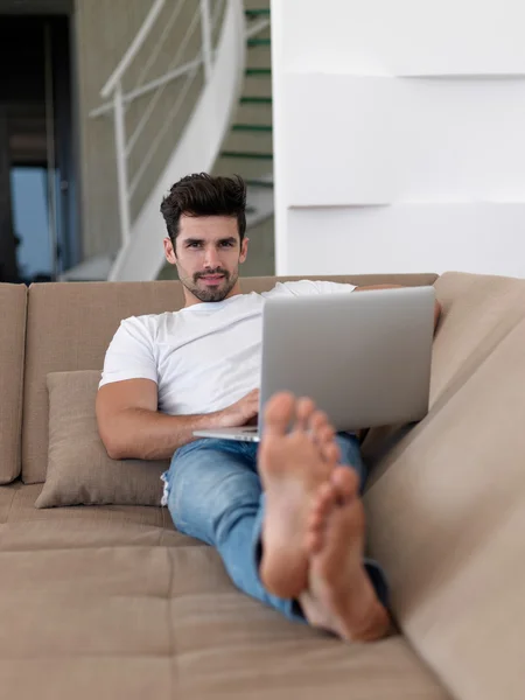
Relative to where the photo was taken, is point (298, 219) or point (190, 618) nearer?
point (190, 618)

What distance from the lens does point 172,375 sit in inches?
74.8

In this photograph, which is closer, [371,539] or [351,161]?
[371,539]

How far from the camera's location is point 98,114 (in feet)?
20.9

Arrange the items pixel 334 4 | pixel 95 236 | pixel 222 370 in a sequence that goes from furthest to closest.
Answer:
pixel 95 236
pixel 334 4
pixel 222 370

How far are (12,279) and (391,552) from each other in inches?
232

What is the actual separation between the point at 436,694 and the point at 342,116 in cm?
254

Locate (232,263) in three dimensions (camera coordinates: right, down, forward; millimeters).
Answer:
(-68, -199, 2029)

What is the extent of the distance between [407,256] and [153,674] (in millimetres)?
2511

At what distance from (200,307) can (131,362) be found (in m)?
0.23

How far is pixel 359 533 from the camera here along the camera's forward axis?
102cm

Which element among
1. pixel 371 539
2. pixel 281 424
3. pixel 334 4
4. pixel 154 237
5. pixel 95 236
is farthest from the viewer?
pixel 95 236

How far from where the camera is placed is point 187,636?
3.74ft

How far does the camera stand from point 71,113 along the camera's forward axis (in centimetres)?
687

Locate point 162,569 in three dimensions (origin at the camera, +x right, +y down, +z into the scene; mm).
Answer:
(-156, 345, 1391)

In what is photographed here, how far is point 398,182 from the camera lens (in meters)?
3.29

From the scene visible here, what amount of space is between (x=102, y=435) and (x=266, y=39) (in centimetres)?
371

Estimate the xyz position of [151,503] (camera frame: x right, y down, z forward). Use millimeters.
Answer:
(-228, 314, 1816)

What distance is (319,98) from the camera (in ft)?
10.4

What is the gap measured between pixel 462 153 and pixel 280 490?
2585 millimetres

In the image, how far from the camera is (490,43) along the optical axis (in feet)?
10.7

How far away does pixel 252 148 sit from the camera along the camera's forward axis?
211 inches
